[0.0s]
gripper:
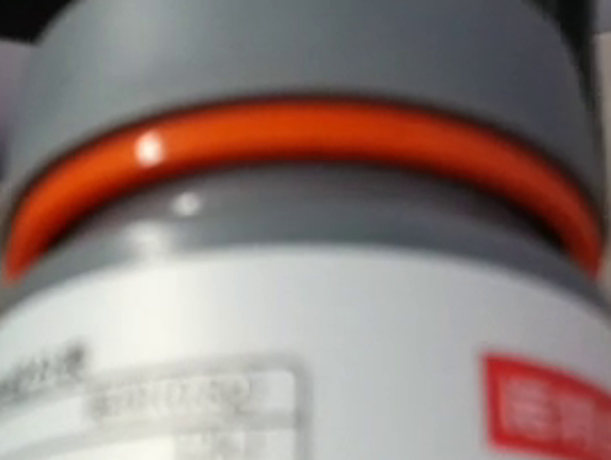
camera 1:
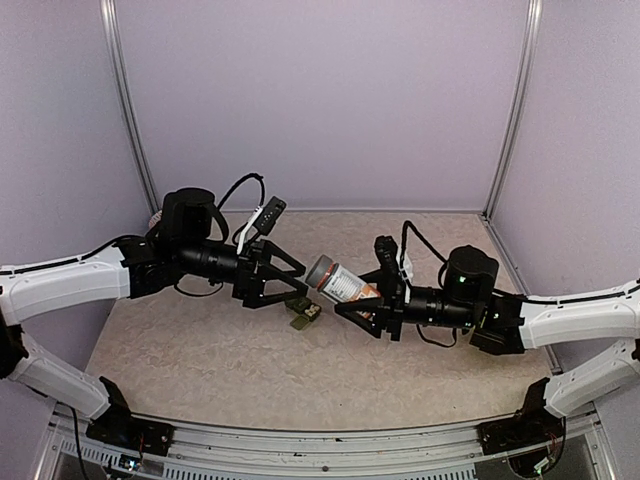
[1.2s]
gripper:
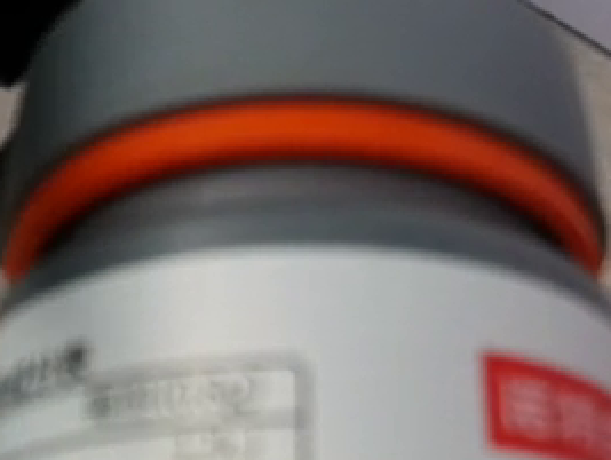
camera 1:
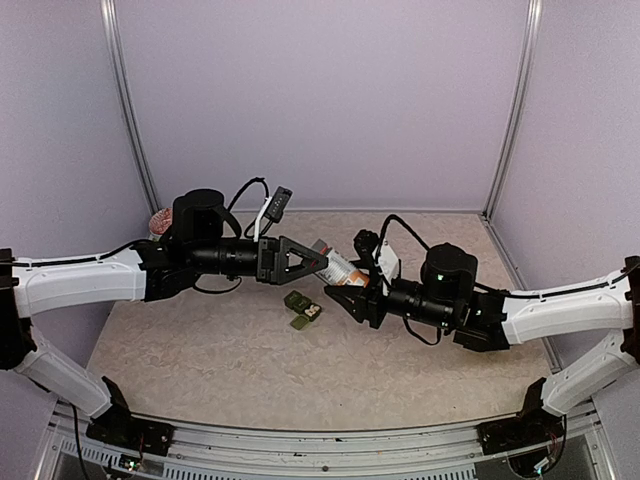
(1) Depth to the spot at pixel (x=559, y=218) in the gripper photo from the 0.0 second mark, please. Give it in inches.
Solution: 3.3 inches
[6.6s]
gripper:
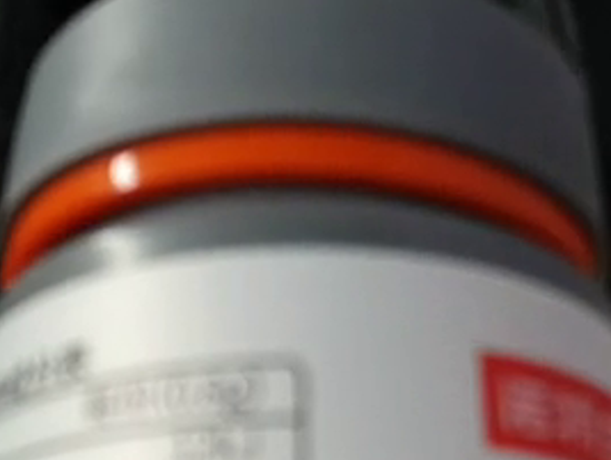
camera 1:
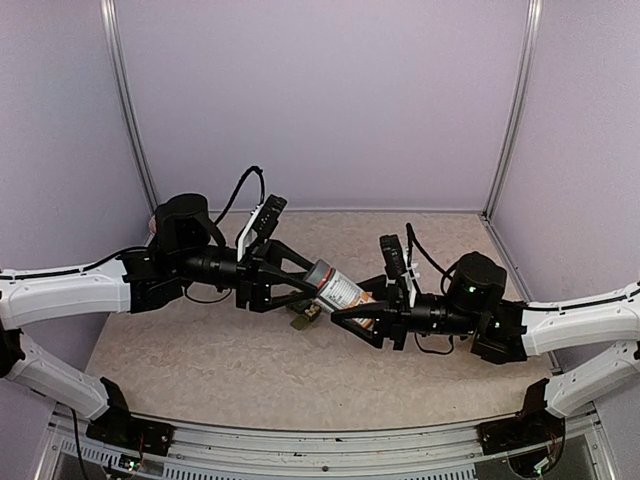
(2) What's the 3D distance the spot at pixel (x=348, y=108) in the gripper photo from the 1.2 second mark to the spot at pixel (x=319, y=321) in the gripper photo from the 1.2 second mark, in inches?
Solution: 0.6 inches
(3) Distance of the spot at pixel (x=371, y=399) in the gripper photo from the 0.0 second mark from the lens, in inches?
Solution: 2.6 inches
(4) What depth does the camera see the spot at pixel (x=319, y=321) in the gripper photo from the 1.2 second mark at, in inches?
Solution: 2.6 inches
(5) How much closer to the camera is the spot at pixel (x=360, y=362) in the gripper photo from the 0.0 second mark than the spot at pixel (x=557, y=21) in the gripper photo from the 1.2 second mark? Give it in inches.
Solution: 32.0 inches
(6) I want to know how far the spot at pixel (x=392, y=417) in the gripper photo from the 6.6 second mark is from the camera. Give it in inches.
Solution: 2.6 inches
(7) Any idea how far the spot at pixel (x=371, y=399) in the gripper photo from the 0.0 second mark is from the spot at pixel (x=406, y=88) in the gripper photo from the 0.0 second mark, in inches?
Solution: 0.9 inches
